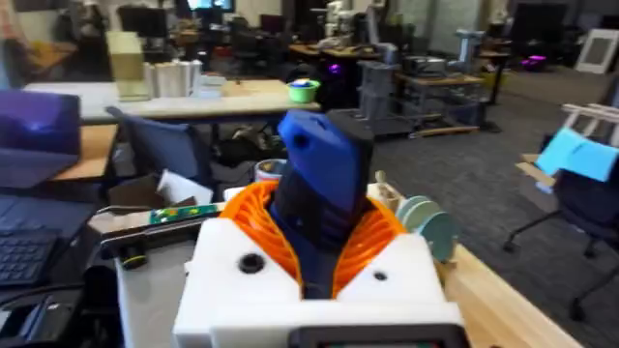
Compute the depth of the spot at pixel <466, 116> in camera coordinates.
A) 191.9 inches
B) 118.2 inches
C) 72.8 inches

A)

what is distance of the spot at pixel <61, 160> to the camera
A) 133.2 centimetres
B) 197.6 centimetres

A)

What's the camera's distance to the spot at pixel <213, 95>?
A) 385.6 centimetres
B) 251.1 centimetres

B)

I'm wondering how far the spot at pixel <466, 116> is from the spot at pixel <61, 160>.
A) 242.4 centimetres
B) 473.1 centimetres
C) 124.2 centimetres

B)

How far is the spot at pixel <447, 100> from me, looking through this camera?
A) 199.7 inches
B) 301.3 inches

A)

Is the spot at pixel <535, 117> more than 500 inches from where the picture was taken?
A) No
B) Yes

A)

